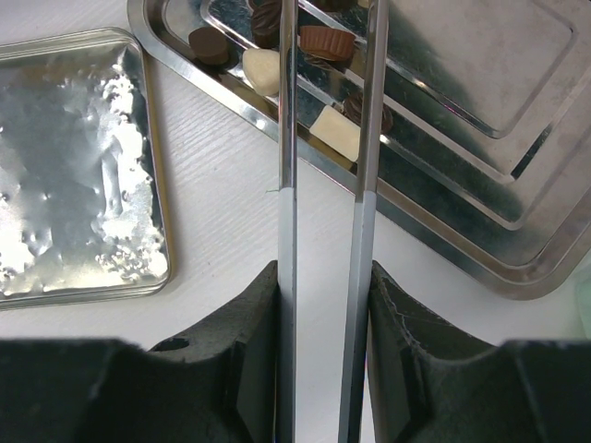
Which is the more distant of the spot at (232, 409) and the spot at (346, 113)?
spot at (346, 113)
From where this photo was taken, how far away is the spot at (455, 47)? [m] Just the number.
0.256
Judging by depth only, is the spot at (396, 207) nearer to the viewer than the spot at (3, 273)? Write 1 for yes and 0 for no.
1
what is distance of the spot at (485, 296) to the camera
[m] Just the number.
0.265
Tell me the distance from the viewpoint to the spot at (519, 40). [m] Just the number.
0.250
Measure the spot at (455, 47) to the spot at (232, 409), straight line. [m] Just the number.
0.270
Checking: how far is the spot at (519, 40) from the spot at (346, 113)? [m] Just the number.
0.124
